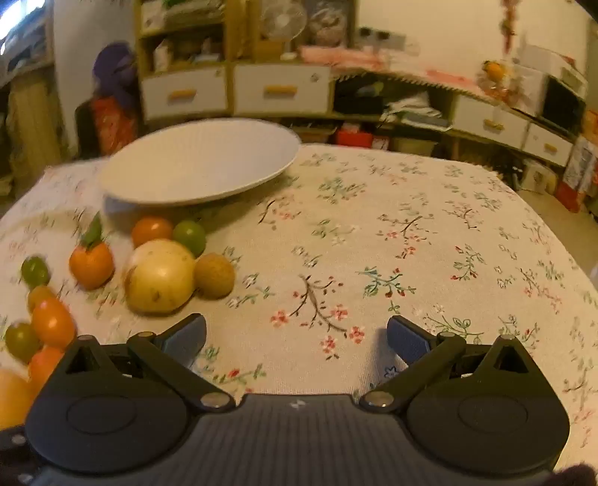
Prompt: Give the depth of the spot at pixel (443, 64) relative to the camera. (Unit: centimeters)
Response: 100.8

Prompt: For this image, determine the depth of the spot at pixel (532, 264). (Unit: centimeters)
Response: 19.9

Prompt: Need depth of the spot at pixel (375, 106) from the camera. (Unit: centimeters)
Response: 94.7

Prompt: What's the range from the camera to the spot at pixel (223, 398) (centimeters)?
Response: 5.7

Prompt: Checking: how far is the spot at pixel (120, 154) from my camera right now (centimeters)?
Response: 25.8

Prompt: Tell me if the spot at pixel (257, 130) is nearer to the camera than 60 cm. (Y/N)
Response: Y

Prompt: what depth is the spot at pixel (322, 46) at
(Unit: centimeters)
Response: 99.1

